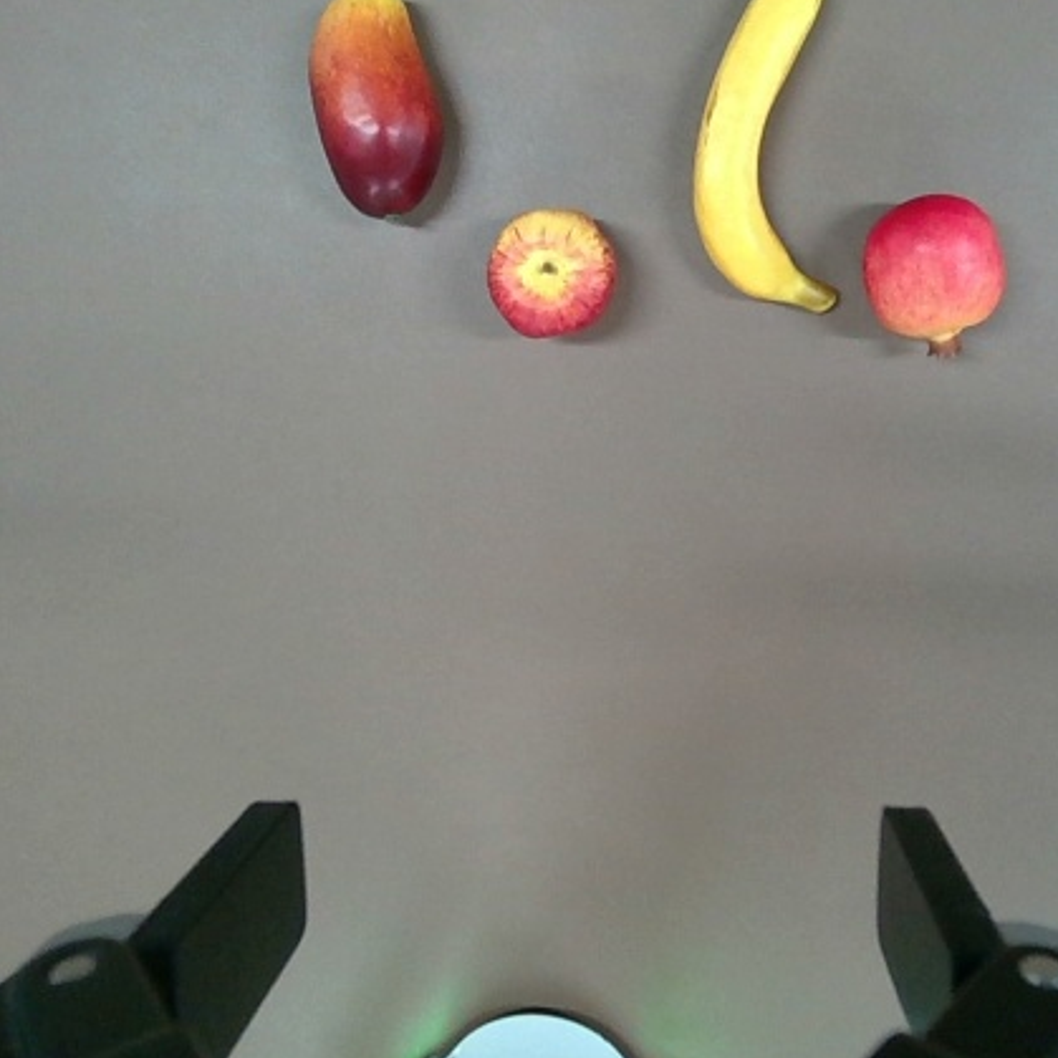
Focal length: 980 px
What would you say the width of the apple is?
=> 69 mm
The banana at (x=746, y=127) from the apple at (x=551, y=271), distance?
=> 131 mm
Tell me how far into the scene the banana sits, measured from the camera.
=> 527 mm
